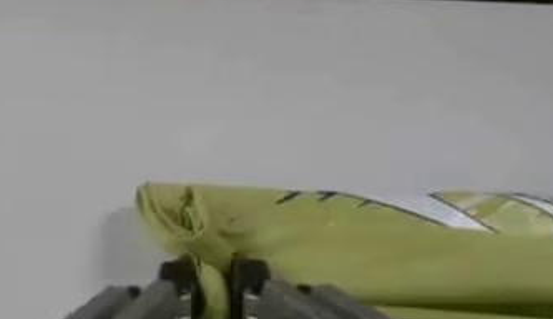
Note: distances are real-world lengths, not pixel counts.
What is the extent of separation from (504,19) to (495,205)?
359mm

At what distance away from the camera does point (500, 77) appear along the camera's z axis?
46.2 cm

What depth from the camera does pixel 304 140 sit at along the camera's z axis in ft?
1.127

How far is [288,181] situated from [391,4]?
349mm

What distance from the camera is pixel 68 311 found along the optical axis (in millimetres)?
210

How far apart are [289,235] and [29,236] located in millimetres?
124

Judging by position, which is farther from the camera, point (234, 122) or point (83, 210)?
point (234, 122)

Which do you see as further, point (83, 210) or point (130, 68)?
point (130, 68)

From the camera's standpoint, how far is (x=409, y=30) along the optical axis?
0.528 m

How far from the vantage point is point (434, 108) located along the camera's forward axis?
403 millimetres

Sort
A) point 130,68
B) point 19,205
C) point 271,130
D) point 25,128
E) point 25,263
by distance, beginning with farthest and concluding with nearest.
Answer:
1. point 130,68
2. point 271,130
3. point 25,128
4. point 19,205
5. point 25,263

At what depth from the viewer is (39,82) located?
0.360 metres

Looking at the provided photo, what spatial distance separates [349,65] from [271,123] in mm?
119

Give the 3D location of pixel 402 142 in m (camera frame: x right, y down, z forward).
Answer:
(0.076, -0.011, 0.358)

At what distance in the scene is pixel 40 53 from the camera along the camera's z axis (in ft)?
1.291

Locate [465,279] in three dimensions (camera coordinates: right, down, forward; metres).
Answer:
(0.076, 0.049, 0.244)

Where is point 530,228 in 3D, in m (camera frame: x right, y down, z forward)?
(0.117, 0.032, 0.283)

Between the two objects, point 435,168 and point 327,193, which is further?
point 435,168

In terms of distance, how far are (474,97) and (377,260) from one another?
0.204 meters

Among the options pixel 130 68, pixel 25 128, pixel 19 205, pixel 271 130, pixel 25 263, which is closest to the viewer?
pixel 25 263

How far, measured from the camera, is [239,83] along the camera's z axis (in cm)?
39.6

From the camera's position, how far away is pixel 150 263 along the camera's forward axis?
24.7cm

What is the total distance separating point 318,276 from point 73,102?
195mm
